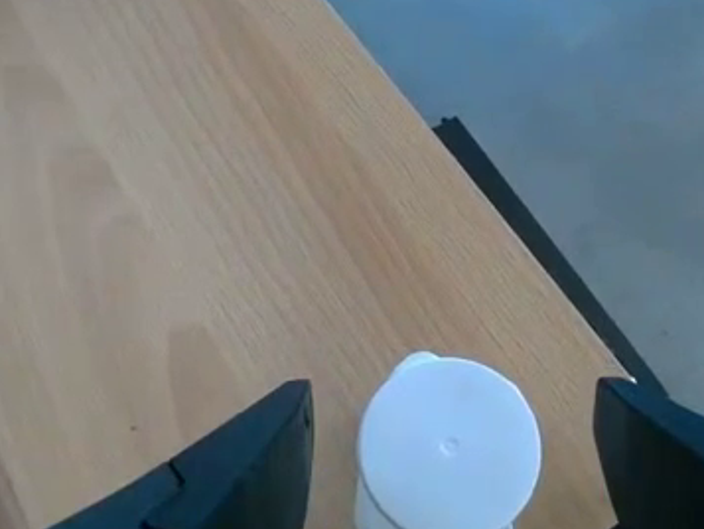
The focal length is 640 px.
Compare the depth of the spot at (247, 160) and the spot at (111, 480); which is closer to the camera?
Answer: spot at (111, 480)
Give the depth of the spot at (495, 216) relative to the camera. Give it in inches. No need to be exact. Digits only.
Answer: 10
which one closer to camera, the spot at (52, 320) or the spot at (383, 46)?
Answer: spot at (52, 320)
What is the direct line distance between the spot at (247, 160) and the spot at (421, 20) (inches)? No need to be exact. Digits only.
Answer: 56
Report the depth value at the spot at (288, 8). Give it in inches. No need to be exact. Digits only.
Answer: 11
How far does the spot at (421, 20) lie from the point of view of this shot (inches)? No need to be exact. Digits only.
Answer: 61
